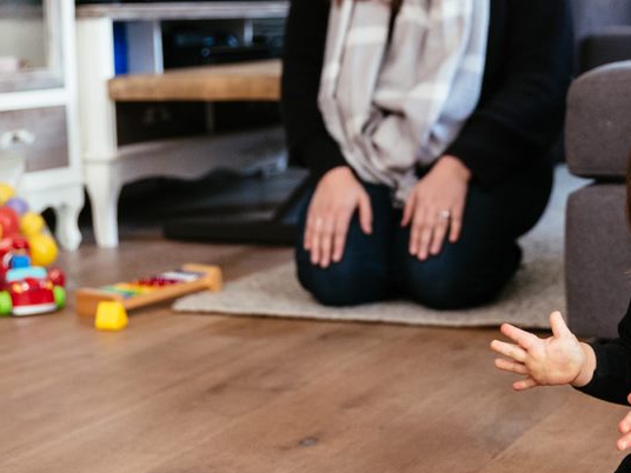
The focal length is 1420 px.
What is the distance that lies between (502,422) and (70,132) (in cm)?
171

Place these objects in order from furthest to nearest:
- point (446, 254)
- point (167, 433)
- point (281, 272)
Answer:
1. point (281, 272)
2. point (446, 254)
3. point (167, 433)

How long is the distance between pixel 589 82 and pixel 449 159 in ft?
1.31

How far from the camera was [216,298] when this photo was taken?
101 inches

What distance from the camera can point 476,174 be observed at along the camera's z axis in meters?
2.41

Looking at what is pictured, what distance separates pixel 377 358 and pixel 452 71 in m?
0.57

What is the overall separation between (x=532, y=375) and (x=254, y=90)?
201cm

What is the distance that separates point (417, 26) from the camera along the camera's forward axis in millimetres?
2507

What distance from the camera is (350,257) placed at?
245cm

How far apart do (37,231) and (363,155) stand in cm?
67

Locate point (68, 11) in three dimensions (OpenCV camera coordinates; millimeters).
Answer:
(-536, -495, 3202)

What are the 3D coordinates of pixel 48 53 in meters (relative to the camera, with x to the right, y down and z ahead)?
(-0.58, -0.40, 3.18)

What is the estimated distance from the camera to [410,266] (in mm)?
2429

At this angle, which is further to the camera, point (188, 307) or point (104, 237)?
point (104, 237)

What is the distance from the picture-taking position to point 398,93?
2490 mm

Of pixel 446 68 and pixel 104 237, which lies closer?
pixel 446 68

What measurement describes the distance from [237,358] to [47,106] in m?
1.18

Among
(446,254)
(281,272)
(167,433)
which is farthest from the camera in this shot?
(281,272)

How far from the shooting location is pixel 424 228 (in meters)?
2.37

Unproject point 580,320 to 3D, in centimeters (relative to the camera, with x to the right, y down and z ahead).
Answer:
(40, 13, 210)

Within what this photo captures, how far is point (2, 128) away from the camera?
120 inches

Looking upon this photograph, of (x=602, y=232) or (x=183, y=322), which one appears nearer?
(x=602, y=232)

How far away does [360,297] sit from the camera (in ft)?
8.11
